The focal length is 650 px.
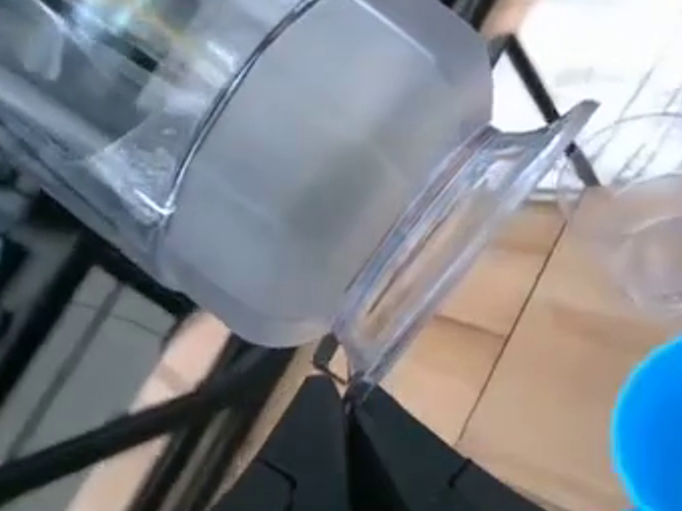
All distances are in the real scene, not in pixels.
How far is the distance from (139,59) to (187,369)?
57.4 centimetres

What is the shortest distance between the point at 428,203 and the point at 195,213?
0.037 metres

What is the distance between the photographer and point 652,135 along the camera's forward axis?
46.4cm

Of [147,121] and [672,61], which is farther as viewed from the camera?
[672,61]

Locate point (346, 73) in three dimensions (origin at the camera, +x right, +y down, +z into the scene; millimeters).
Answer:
(0, -28, 102)

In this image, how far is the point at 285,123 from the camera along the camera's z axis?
10.1cm

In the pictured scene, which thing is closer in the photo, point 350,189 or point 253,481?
point 253,481

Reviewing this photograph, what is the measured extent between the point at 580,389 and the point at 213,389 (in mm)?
293

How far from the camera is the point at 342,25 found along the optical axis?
103mm

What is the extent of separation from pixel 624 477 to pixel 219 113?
0.715ft

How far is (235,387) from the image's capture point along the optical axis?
543mm

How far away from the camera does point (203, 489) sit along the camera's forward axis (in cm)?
53.3

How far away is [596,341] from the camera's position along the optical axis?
374mm

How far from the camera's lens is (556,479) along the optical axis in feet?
1.126

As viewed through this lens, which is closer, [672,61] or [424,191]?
[424,191]

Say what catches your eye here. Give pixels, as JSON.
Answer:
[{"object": "clear glass", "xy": [219, 129]}]

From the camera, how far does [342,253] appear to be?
10.5 cm

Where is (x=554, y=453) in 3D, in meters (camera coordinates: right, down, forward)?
(0.114, 0.107, 0.352)
